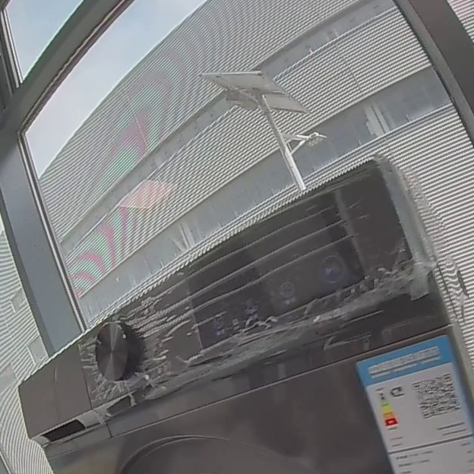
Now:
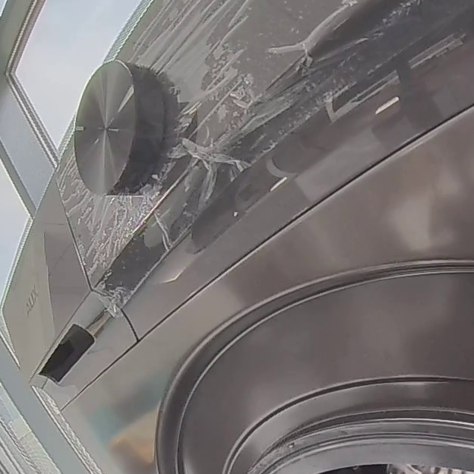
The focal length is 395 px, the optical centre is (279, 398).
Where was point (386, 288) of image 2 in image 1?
[214, 445]
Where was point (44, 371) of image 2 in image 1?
[45, 434]
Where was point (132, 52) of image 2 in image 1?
[125, 316]
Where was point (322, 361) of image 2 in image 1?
[193, 465]
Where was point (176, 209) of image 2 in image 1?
[139, 394]
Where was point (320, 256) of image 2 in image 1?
[191, 428]
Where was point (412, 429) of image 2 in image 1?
out of view
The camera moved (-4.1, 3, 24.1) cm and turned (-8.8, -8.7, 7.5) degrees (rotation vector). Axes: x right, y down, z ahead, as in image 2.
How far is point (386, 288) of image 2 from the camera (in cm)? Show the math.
Match in image 1: (214, 445)
Lens distortion: too large to triangulate
Depth ≈ 13.6 cm
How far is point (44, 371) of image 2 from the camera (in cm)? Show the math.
Match in image 1: (45, 434)
Lens distortion: too large to triangulate
Depth ≈ 32.0 cm
